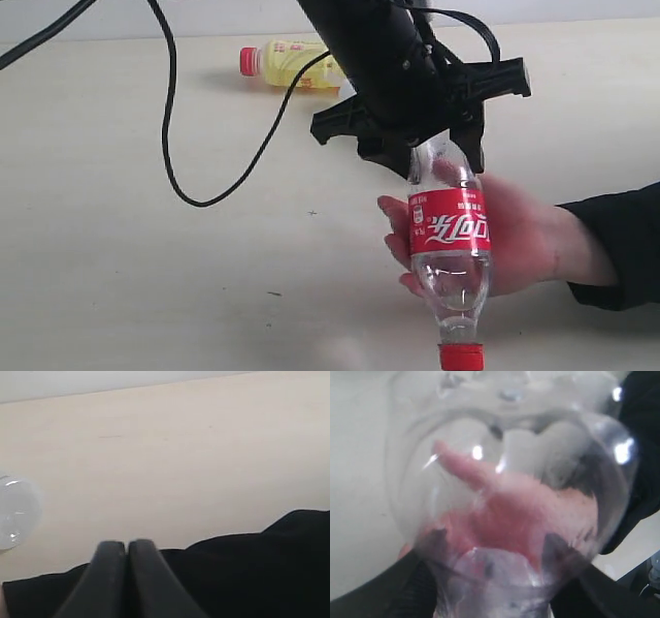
The spot at pixel (132, 561) closer than the spot at pixel (296, 415)?

yes

The spot at pixel (23, 536) closer than the spot at pixel (290, 459)?

yes

The spot at pixel (225, 440) closer than the spot at pixel (3, 493)?

no

how far apart the spot at pixel (3, 493) and the spot at pixel (23, 536)
(Unit: centimeters) No need to be exact.

5

How far does the spot at pixel (167, 617) lie from the point of view of this shot? (Unit: centimeters) No need to be exact.

8

From the spot at pixel (225, 440), how far is the spot at pixel (132, 561)? (Unit: centimeters) No need to be exact.

45

Quick check: how far is the spot at pixel (167, 617) from the spot at pixel (296, 415)? (Unit: centimeters) No need to be exact.

53

